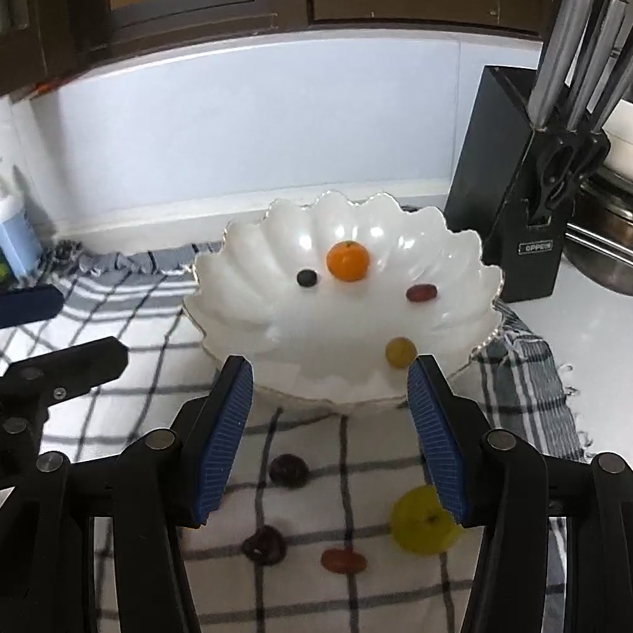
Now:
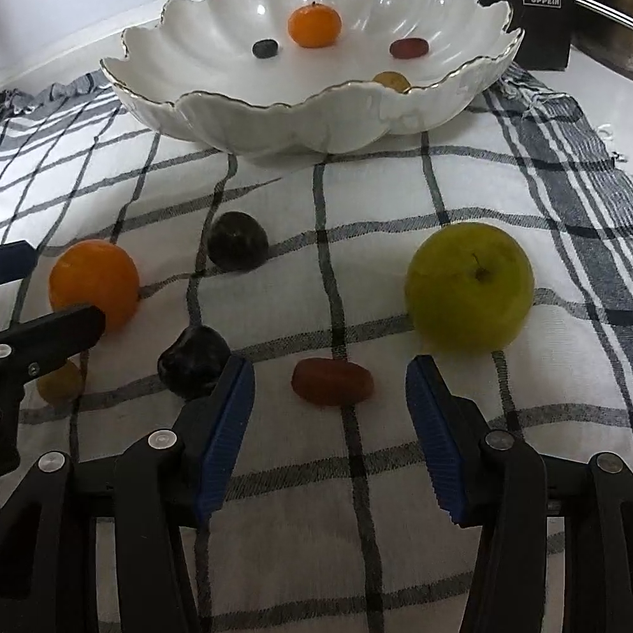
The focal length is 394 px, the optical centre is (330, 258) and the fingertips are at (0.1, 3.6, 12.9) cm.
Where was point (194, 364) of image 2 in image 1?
[265, 548]
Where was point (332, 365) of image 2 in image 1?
[343, 552]
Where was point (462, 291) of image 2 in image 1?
[419, 528]
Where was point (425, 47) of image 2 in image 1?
[434, 292]
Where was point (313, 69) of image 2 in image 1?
[344, 304]
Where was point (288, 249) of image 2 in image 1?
[321, 474]
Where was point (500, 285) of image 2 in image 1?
[441, 526]
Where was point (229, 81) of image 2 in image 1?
[277, 310]
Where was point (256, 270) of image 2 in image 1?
[300, 489]
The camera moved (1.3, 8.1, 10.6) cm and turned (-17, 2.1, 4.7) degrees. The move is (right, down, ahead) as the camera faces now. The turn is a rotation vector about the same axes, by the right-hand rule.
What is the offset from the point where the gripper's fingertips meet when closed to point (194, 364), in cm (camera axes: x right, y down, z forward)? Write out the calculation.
In image 1: (265, 548)
Lens distortion: large, but it mostly cancels out here
Corrected for the turn = (265, 548) rotated by (17, -2.1, -4.7) degrees = (277, 401)
Shift in x = 277 - 194 = 83 px
Pixels from centre = 277 - 330 = -53 px
Depth = (focal length * move right - pixels from centre * move ahead) / shift = (394 * 1.3 - (-53) * 10.6) / 83 = (512.2 - (-561.8)) / 83 = 1074 / 83 = 12.9 cm
Right of the camera ≈ -4.8 cm
Down from the camera ≈ 3.7 cm
Offset = (right, down, depth) - fingertips = (-4.8, 3.7, 12.9) - (0.1, 3.6, 12.9) = (-4.9, 0.1, 0.0) cm
Between the fingers? maybe
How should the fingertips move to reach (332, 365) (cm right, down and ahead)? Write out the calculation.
In image 1: (343, 552)
Lens distortion: too large to triangulate
Estimated depth ≈ 13.7 cm
Right of the camera = (x - centre x) * depth / focal length = (332 - 330) * 13.7 / 394 = 0.1 cm
Down from the camera = (y - centre y) * depth / focal length = (365 - 258) * 13.7 / 394 = 3.7 cm
Offset = (right, down, depth) - fingertips = (0.1, 3.7, 13.7) - (0.1, 3.6, 12.9) = (0.0, 0.1, 0.8) cm
Between the fingers? maybe
